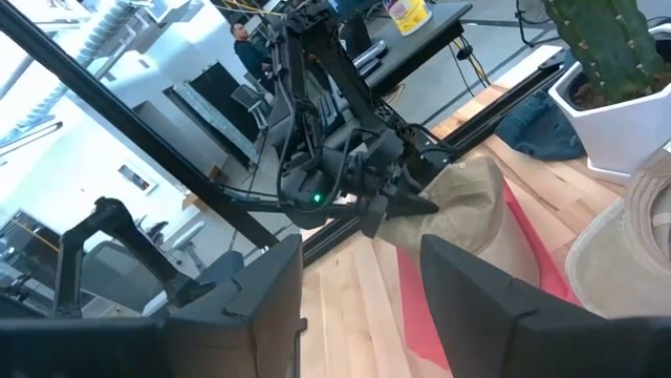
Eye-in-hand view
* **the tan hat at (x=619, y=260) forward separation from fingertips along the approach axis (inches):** 8.0
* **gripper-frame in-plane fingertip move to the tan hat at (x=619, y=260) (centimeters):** right 28.2 / down 13.2
